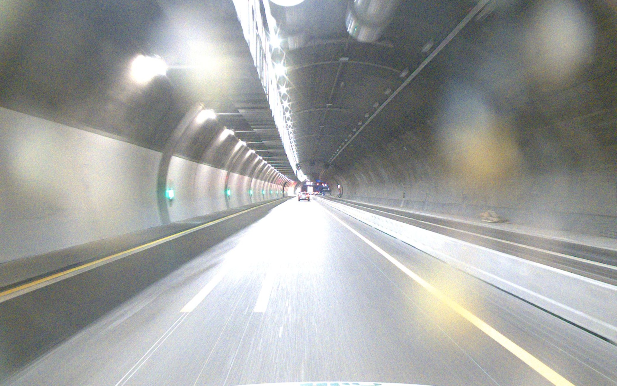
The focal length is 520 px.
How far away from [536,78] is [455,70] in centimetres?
493

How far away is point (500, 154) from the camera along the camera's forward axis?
27074mm

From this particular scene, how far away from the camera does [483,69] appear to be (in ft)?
72.0

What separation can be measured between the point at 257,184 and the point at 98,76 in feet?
193

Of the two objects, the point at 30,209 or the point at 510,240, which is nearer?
the point at 30,209

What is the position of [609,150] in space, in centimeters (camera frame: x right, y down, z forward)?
(1012, -130, 1773)

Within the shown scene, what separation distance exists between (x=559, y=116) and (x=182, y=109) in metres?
14.9

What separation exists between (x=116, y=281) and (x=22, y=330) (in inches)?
124

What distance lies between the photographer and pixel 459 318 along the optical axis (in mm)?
6356

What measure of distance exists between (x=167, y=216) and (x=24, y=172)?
12.0m

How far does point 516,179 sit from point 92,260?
20877mm

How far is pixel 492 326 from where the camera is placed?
5.93m

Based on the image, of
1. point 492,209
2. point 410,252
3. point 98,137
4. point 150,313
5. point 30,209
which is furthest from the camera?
point 492,209

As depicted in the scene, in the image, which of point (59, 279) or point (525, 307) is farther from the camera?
point (59, 279)

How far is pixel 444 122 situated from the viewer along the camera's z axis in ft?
104

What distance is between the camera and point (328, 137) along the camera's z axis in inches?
2598

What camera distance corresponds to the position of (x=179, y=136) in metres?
23.3

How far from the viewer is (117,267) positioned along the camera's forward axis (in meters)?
10.2

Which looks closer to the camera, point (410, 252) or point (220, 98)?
point (410, 252)

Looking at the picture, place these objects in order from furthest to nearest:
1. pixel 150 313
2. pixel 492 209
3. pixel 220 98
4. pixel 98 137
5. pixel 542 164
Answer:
1. pixel 492 209
2. pixel 220 98
3. pixel 542 164
4. pixel 98 137
5. pixel 150 313

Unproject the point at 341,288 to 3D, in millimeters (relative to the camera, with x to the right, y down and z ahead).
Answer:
(433, 1474, 8136)

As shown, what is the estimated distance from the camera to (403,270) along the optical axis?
33.2 feet

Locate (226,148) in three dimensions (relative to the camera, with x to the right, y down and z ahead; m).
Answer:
(-6.03, -2.76, 35.91)
